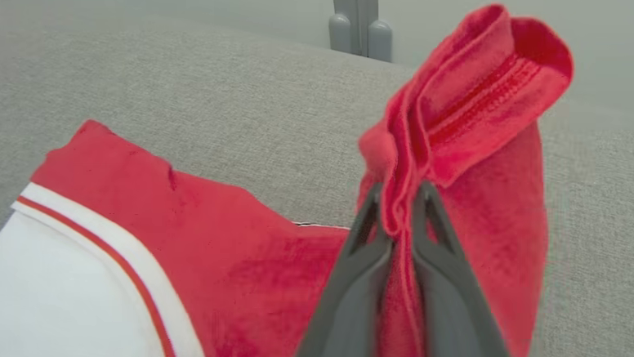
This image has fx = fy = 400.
Q: Can you tell if the spot at (288, 62) is more than 35 inches away from the camera?
A: No.
Q: Which of the spot at (129, 52) and the spot at (212, 329) is at the front, depth-wise?
A: The spot at (212, 329).
Q: please estimate depth for the spot at (289, 247)
A: 8.6 inches.
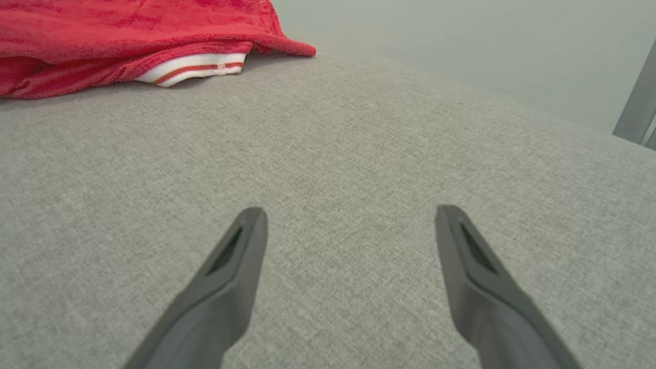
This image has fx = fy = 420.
Q: Can you tell if the spot at (574, 243) is more than 3 inches away from the camera?
A: Yes.
Q: Which of the spot at (335, 162) and the spot at (380, 356) is at the front, depth-wise?
A: The spot at (380, 356).
Q: please estimate depth for the spot at (197, 301)
A: 3.1 inches.
